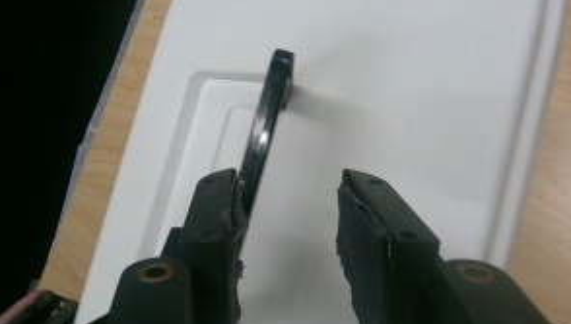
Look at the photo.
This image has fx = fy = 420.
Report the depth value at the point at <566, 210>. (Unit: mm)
246 millimetres
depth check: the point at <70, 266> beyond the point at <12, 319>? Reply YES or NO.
YES
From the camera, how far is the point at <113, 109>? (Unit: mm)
452 millimetres
